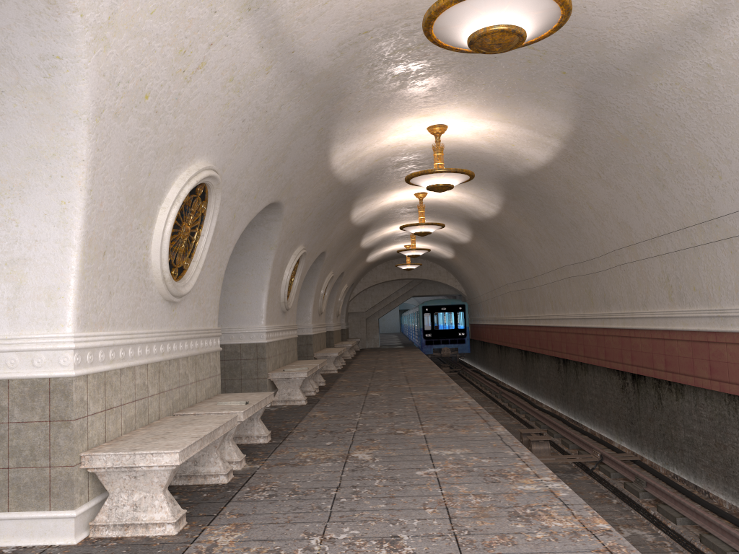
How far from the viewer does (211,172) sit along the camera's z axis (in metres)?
5.43

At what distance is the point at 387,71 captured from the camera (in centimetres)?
686

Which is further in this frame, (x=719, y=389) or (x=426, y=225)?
(x=426, y=225)

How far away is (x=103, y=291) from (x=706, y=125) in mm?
5477

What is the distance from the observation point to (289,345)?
12.0m

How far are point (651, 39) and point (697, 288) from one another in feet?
10.8

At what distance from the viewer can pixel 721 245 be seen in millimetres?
6853

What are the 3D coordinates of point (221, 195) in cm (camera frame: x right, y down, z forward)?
(-144, -80, 624)

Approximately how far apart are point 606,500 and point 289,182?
572cm

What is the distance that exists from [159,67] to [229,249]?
3.37 metres

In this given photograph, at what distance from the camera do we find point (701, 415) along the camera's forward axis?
25.8 feet

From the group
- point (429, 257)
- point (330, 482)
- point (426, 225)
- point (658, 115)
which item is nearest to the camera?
point (330, 482)

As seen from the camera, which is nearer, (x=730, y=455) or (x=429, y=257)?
(x=730, y=455)

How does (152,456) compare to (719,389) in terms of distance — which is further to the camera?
(719,389)

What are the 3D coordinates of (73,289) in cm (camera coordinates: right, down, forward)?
(-179, 8, 387)

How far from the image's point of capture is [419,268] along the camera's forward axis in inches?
1118

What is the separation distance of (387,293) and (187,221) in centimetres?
2389

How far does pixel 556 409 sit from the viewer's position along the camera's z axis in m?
14.8

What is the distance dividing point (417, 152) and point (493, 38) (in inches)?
250

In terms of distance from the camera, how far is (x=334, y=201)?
11350 mm

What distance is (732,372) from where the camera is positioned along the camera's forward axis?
6.93 metres

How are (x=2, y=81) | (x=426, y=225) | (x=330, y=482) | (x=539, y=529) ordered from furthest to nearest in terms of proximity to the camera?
(x=426, y=225)
(x=330, y=482)
(x=539, y=529)
(x=2, y=81)

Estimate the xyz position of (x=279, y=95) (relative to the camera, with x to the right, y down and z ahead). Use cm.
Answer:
(-83, -167, 590)
